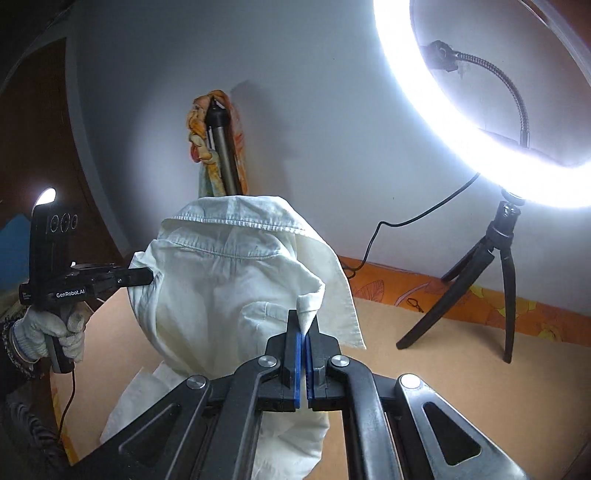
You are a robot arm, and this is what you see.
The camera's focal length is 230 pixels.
Can you tell how far the surface at (455, 174) is from the camera in centimetres?

23.4 cm

What's the length of the vector from the surface at (146, 134) to the surface at (353, 364) in centimetres?

80.8 cm

What's the camera depth reading for the surface at (146, 134) in centimetres?

53.3 cm

How much distance separates the camera from the surface at (244, 166) in centimetres?

39.1 cm

Please tell me the depth of the surface at (429, 373) as seen from the camera. Measure in centimetres.

21.6 cm

depth of the surface at (329, 208)
Measure in centimetres.

38.0 cm

Which one is closer up, the surface at (353, 364) or the surface at (187, 304)?

the surface at (353, 364)

